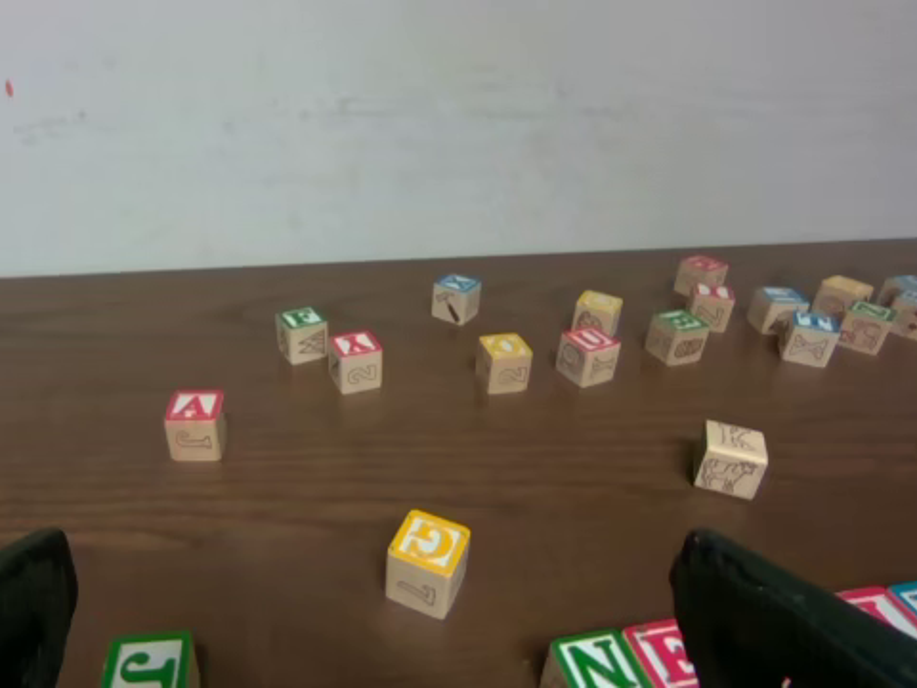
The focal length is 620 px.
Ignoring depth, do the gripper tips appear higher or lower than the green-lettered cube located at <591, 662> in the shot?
Higher
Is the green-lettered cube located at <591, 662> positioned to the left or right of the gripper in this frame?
Right
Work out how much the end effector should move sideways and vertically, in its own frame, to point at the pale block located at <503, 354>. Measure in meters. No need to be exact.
Right by 0.09m, then down by 0.12m
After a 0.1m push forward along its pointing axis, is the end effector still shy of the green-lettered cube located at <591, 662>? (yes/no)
No
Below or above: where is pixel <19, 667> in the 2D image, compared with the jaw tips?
Below
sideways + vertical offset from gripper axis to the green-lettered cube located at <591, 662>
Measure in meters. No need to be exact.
Right by 0.08m, then down by 0.13m
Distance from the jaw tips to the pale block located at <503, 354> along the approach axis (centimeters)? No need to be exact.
About 30cm
